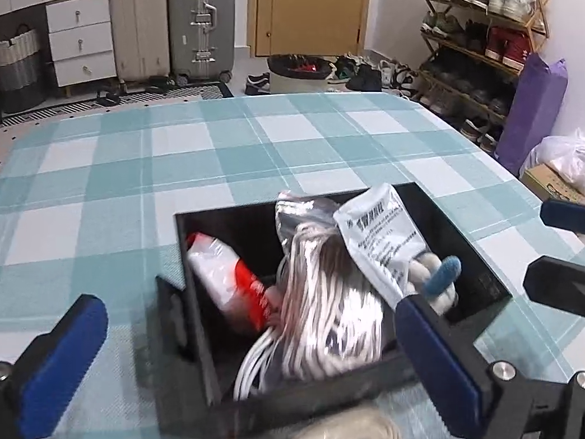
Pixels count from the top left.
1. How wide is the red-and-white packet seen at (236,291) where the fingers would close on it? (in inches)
1.0
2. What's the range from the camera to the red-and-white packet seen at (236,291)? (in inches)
6.9
